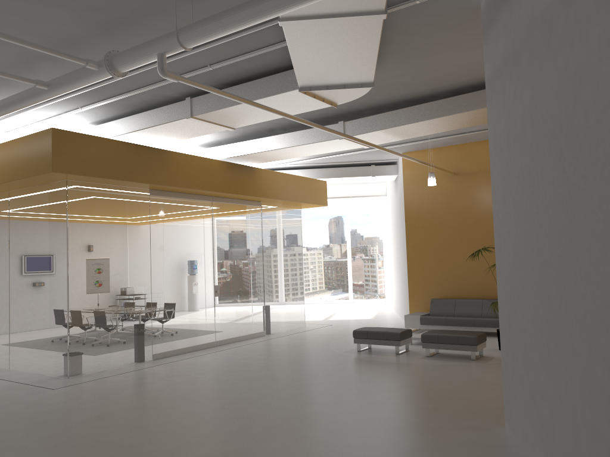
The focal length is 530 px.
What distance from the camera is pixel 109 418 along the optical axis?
6.30 meters

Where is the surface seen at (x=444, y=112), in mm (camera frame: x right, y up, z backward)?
(2282, 1902, -8628)

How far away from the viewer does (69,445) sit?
536 centimetres

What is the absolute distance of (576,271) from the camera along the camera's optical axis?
3.62 metres

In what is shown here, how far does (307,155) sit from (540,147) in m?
7.31

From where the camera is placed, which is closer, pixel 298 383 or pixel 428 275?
pixel 298 383

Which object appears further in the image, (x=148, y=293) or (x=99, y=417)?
(x=148, y=293)

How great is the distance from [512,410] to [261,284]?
8.30 metres

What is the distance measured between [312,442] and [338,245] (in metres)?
16.7

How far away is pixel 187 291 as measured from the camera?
10.9 m

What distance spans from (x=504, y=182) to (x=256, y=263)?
835 cm

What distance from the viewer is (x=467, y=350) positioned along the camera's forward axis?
8.99 m

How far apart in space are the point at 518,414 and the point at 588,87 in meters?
3.14

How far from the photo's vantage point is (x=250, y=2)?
470cm

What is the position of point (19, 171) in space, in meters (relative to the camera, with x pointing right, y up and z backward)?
(-4.66, 0.93, -8.64)

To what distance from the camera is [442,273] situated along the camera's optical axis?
42.8 ft

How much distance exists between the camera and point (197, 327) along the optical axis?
1106cm

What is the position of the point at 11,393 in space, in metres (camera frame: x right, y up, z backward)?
(-4.33, -2.43, -7.78)

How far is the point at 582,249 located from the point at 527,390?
180cm

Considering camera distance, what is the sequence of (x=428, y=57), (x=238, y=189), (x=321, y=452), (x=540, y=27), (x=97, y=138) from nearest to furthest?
(x=540, y=27) → (x=321, y=452) → (x=428, y=57) → (x=97, y=138) → (x=238, y=189)

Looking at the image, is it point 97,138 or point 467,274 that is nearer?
point 97,138

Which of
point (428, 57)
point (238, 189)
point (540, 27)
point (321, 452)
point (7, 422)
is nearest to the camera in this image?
point (540, 27)

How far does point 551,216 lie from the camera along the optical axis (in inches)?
158
